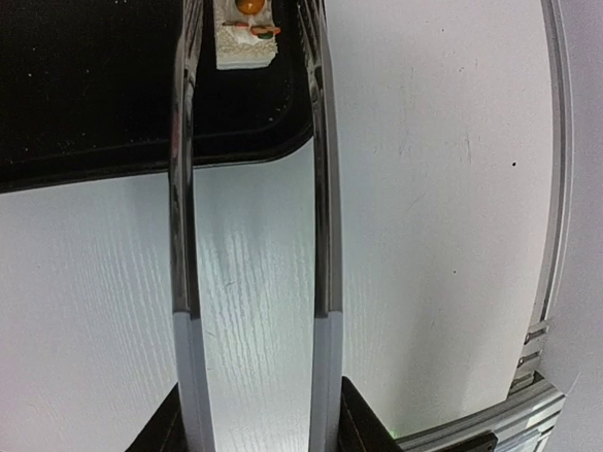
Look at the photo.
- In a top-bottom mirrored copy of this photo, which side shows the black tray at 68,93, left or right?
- left
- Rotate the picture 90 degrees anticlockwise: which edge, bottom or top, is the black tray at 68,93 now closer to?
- bottom
